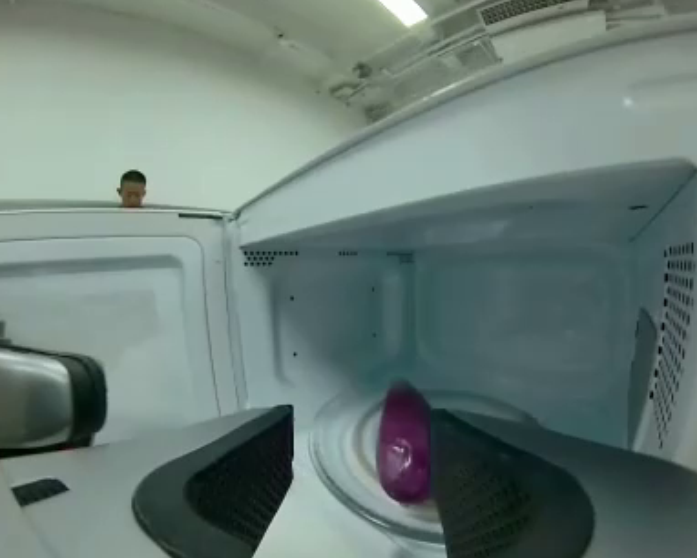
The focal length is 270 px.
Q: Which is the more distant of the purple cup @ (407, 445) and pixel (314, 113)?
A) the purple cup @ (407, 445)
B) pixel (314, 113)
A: B)
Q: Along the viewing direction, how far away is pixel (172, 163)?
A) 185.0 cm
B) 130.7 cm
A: A)
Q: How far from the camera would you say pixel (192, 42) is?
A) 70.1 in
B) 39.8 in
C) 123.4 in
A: A)
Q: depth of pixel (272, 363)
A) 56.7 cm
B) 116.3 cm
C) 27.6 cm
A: C)
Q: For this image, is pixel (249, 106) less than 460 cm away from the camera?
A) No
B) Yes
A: B)
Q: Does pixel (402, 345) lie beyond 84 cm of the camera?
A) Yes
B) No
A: B)
